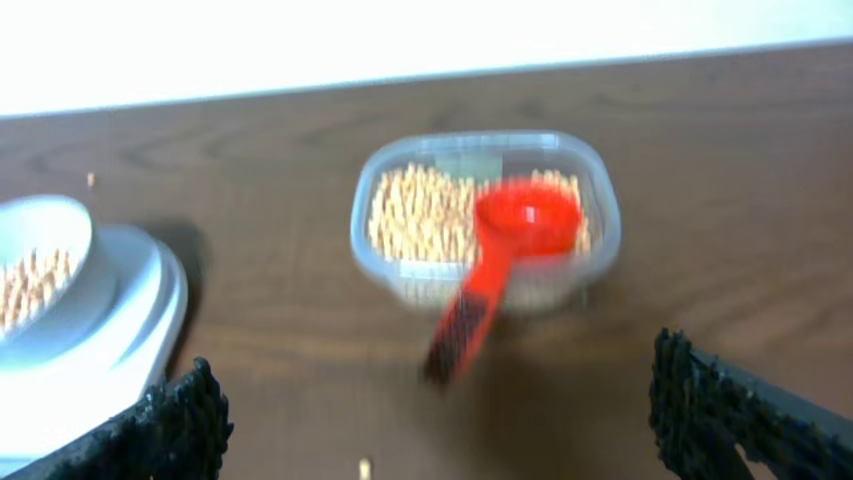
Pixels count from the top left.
Before grasping the bowl seen at (x=45, y=220), does the gripper need to go left? -> yes
In the direction the gripper is pointing, how far off is the bowl seen at (x=45, y=220)? -> about 0.20 metres
Before grasping the scoop, does the gripper need to go left? -> no
From the camera, how far is the scoop? -> about 0.27 metres
